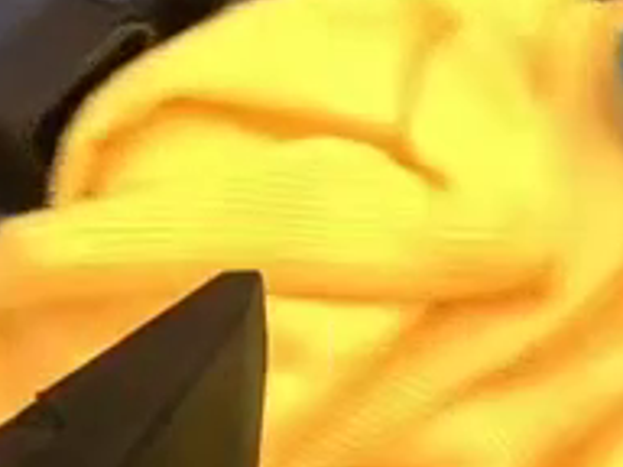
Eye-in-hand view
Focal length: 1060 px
Relative to the camera, the surface at (118, 299) sits at a depth of 20.1cm.
Measured from the camera, the closer of the surface at (173, 1) and the surface at (141, 105) is the surface at (141, 105).
In camera coordinates, the surface at (618, 348) has a depth of 21.0cm.
Measured point to point, the surface at (63, 351) and the surface at (254, 30) are 7.9cm apart.
The distance from the surface at (618, 348) to the surface at (228, 167) is 8.6cm.
